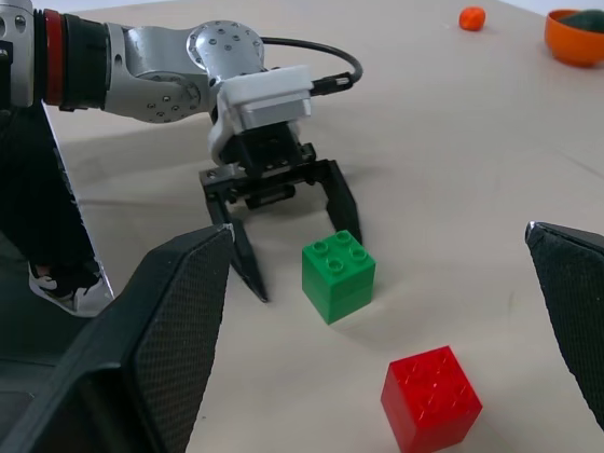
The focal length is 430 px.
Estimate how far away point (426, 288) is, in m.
0.257
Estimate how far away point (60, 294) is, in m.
1.011
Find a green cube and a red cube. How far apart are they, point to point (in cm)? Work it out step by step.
Green cube: pixel (339, 269), depth ≈ 22.6 cm
Red cube: pixel (433, 407), depth ≈ 17.1 cm
Offset across the image ≈ 5.9 cm
Depth offset = 22.6 − 17.1 = 5.5 cm
Straight-line distance = √(offset across the image² + depth offset²) = √(5.9² + 5.5²) = 8.1 cm
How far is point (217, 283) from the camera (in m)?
0.089
